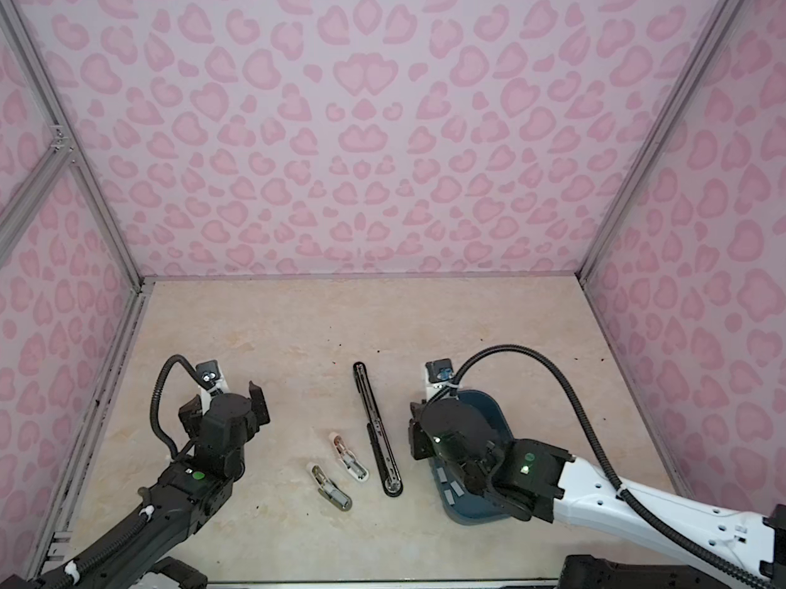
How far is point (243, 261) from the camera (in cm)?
123.5
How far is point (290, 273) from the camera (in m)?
1.265
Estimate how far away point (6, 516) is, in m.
0.803
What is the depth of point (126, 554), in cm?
48.9
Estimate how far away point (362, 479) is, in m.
0.886
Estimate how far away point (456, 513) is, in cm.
79.4
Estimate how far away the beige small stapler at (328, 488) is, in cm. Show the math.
Endpoints: (307, 467), (350, 509)
True span ≈ 11.2 cm
Apparent span = √((350 - 307)² + (509 - 467)²) = 60 px
Focal length ≈ 470 px
Depth = focal length × true span / apparent span = 470 × 11.2 / 60 = 87.7 cm
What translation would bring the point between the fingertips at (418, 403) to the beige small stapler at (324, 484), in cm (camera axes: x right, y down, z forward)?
-15.8, 16.5, 8.3
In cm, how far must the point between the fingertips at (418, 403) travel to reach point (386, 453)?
16.8
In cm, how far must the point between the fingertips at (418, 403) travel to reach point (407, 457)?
18.9
